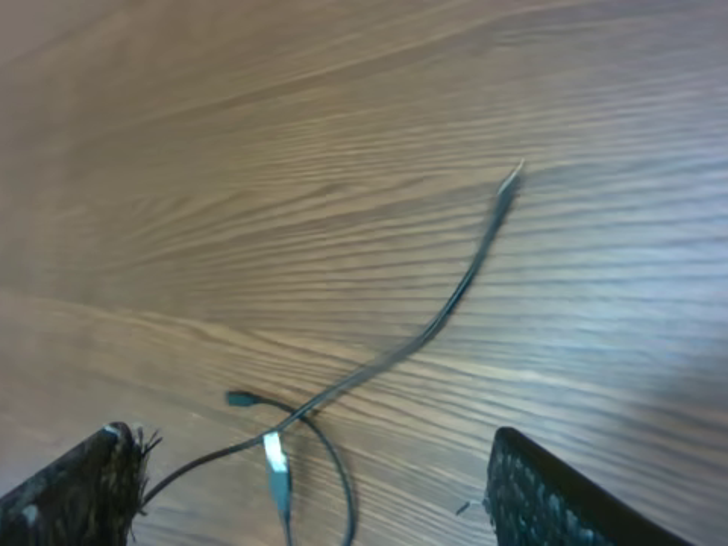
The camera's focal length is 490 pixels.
Q1. Measured from the camera, is pixel x=411, y=226 farther than pixel x=134, y=231? Write 1 for yes and 0 for no.
A1. 0

Q2. I need to know: is pixel x=197, y=511 nearer the camera than pixel x=146, y=64 is? Write 1 for yes and 0 for no.
A2. 1

Q3. How distant is pixel x=411, y=226 from pixel x=146, y=64? Roughly is fine. Say it as you would aloud.
A3. Forty centimetres

